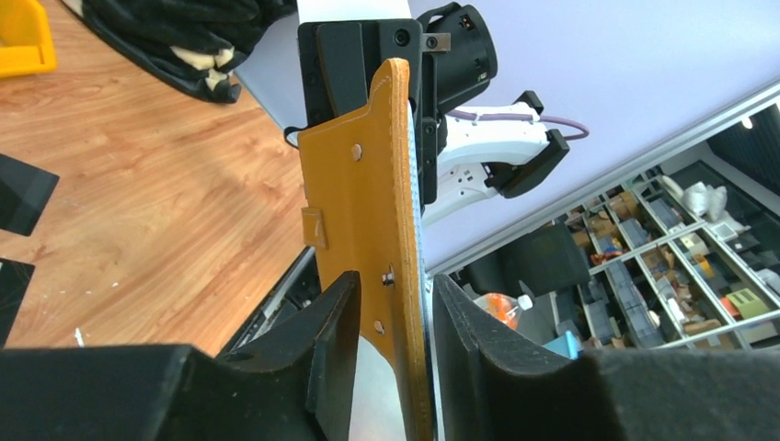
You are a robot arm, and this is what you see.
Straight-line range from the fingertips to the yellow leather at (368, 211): 30 mm.
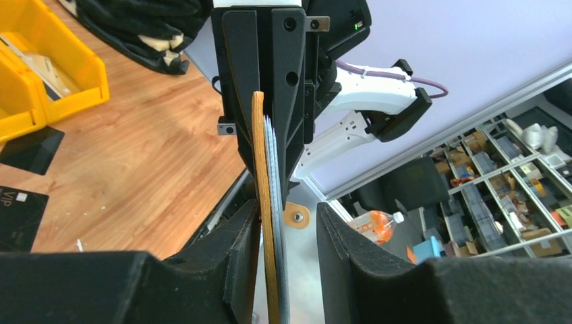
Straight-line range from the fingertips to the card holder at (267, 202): 24 mm.
